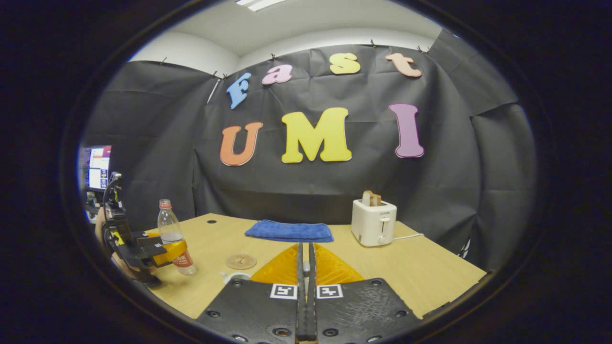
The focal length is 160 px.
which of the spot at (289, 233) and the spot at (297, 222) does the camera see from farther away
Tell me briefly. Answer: Looks like the spot at (297, 222).
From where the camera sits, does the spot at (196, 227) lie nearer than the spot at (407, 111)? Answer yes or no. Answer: No.
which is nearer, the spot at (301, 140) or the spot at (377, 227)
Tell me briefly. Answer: The closer one is the spot at (377, 227).
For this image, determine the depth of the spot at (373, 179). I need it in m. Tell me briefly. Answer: 0.671m, roughly.
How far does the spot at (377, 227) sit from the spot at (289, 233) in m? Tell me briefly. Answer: Around 0.358m.
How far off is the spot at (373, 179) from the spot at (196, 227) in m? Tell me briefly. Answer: I get 0.927m.
